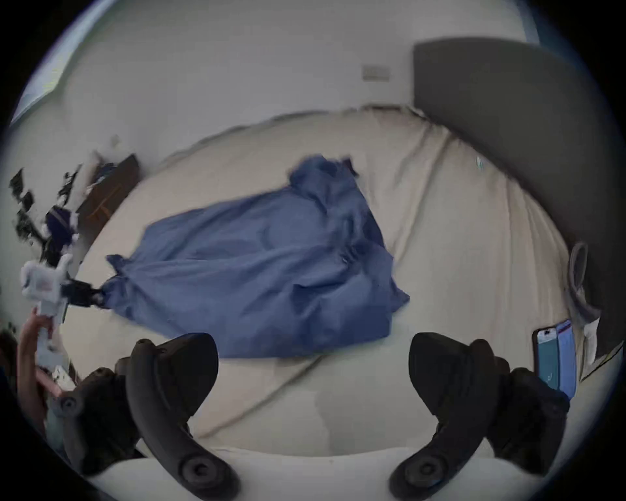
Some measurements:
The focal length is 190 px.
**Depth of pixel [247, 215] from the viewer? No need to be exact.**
35 cm.

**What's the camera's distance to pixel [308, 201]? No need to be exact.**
34 cm.

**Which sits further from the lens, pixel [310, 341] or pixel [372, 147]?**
Pixel [372, 147].

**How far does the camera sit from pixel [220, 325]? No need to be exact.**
21 cm.

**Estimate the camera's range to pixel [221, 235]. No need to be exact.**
32 cm.

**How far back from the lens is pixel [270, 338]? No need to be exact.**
19 cm.

